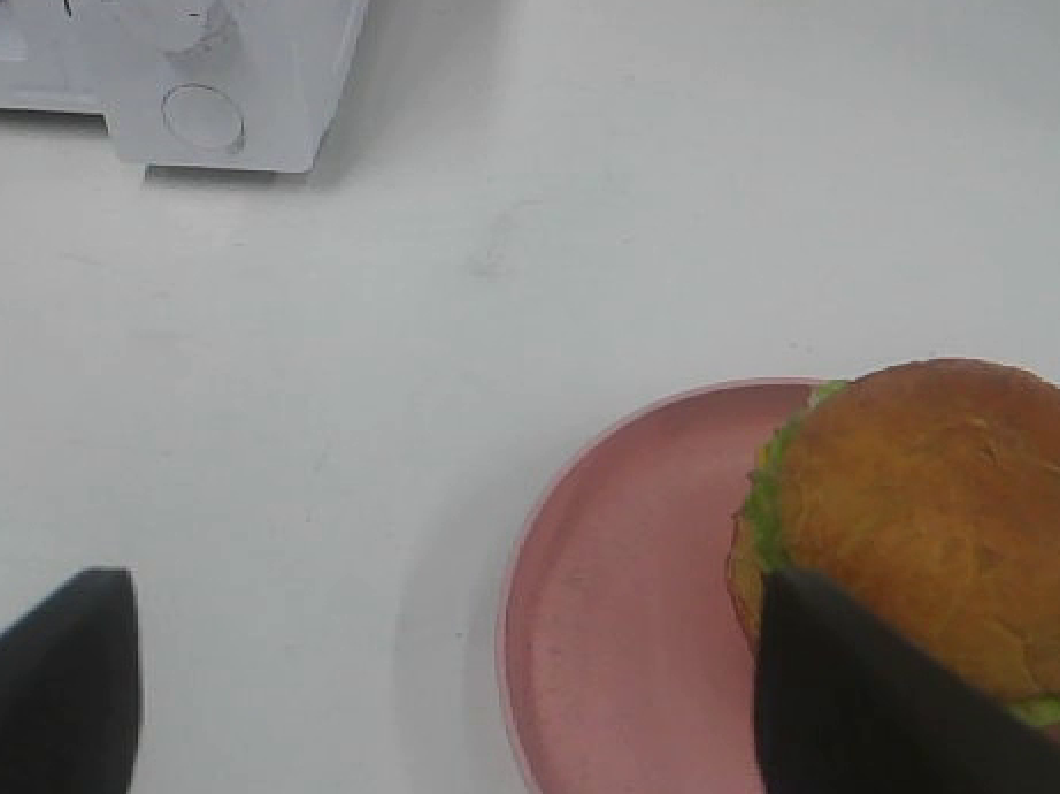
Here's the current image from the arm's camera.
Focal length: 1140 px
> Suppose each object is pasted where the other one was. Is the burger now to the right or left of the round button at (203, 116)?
left
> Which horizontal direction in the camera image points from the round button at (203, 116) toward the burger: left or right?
right
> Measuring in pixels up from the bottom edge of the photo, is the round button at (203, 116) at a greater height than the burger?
yes
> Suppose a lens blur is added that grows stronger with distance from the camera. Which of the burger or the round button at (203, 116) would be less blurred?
the burger
